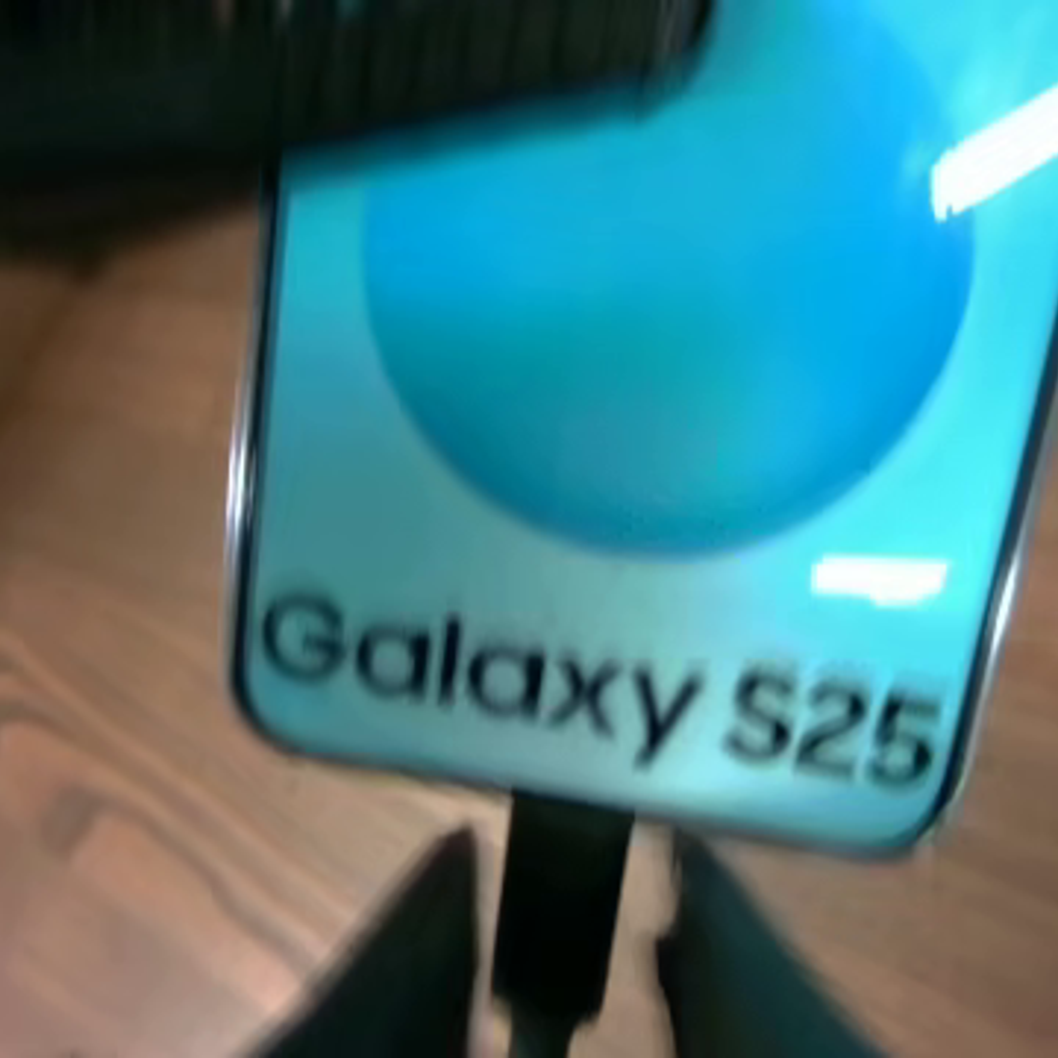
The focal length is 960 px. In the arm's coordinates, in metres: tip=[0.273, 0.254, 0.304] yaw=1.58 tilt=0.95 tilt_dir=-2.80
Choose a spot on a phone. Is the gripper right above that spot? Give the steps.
Phone: pixel (662, 348)
Where the gripper would land: (575, 876)
Error right in the picture ≈ 0.020 m
Error up in the picture ≈ 0.039 m
Picture right, in the arm's axes = (cos(yaw), sin(yaw)) = (cos(1.58), sin(1.58)) = (-0.009, 1.000)
Picture up, in the arm's axes = (-sin(yaw), cos(yaw)) = (-1.000, -0.009)
Move = error right × picture right + error up × picture up = 0.020 × (-0.009, 1.000) + 0.039 × (-1.000, -0.009) = (-0.039, 0.020) m
Target = tip + move = (0.273, 0.254) + (-0.039, 0.020) = (0.234, 0.274) m
Length of the move = √((-0.039)² + 0.020²) = 0.044 m
Lined up (within 0.02 m)? 0.044 ≥ 0.02, so no
